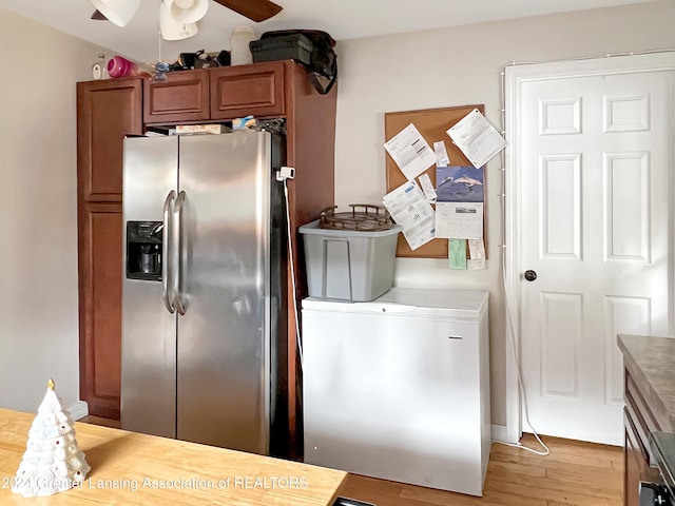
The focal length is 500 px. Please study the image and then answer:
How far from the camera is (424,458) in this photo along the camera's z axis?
2.37m

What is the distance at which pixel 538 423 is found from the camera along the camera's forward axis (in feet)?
9.37

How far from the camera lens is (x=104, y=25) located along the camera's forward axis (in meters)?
2.81

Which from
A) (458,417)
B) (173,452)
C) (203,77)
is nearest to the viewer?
(173,452)

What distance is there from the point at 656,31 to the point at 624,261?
46.2 inches

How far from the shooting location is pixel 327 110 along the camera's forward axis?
2943 mm

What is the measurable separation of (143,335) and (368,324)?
3.90 ft

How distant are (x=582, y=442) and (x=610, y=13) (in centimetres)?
230

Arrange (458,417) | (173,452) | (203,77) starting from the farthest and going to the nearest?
(203,77), (458,417), (173,452)

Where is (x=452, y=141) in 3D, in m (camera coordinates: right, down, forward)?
(0.66, -0.63, 2.84)

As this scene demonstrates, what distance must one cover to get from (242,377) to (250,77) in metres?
1.55

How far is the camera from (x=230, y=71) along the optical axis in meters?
2.67

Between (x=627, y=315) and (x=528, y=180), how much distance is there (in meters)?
0.89

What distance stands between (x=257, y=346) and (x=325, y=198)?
989 millimetres

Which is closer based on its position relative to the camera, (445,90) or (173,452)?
(173,452)

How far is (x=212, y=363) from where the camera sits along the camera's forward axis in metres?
2.52

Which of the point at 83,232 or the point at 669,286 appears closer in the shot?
the point at 669,286

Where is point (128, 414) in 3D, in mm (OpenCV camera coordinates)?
(-1127, 872, 2693)

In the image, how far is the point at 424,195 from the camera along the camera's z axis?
2924 mm

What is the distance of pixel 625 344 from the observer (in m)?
1.60

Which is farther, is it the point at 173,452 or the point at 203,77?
the point at 203,77

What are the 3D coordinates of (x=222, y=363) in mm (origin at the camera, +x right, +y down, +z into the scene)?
(-578, 551, 2502)

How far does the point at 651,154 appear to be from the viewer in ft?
8.46
